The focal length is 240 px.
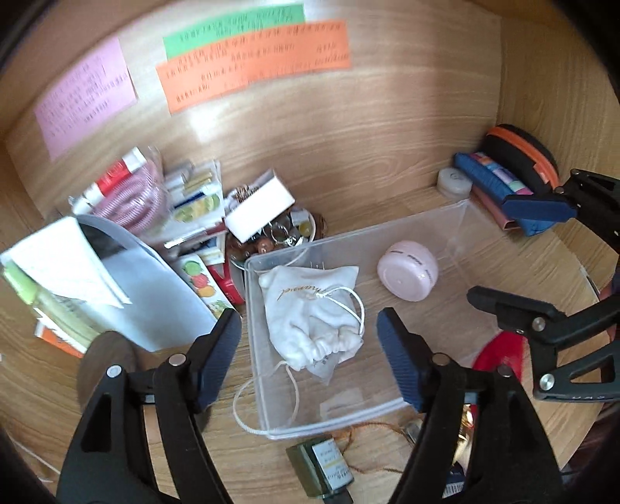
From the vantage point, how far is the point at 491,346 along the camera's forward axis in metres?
0.12

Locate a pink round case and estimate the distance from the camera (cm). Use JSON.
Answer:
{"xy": [409, 275], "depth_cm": 21.1}

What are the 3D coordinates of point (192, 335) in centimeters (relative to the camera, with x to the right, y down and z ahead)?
(-13.6, 9.8, 23.9)

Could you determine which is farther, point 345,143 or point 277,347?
point 345,143

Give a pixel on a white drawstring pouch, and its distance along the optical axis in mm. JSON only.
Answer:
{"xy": [310, 310], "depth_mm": 201}

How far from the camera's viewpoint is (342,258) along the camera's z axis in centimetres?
24.9

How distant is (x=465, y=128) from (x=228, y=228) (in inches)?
16.47

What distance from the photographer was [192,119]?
0.21m

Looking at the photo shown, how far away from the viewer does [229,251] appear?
25.1cm

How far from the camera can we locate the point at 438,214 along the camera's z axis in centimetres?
23.5

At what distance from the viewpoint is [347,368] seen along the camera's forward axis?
0.21m

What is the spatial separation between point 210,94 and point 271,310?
0.744ft

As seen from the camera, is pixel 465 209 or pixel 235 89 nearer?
pixel 235 89

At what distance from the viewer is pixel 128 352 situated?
0.12 metres

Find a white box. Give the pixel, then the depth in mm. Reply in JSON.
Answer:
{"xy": [260, 206], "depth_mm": 230}

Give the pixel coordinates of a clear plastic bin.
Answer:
(310, 242)

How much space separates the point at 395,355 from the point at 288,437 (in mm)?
96

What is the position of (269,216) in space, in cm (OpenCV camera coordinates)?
(-4.1, -3.5, 23.8)

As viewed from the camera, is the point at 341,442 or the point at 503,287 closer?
the point at 341,442

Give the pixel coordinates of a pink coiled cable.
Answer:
(132, 198)

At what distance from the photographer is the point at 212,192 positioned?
201 millimetres

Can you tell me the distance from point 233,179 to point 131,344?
0.704ft
